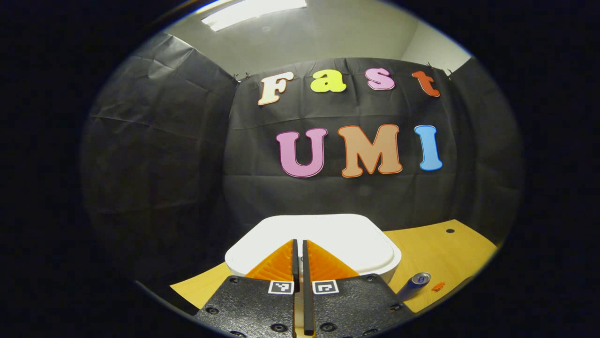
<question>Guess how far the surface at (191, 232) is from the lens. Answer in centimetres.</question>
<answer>59.1 centimetres</answer>
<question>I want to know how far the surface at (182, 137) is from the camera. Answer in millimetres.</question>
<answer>567 millimetres</answer>
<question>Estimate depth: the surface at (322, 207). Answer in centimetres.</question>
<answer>75.8 centimetres</answer>
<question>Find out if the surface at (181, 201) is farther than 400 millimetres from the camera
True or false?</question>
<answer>True</answer>
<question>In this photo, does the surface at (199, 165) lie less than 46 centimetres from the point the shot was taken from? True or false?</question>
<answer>False</answer>
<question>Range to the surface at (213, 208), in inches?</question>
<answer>31.5 inches</answer>
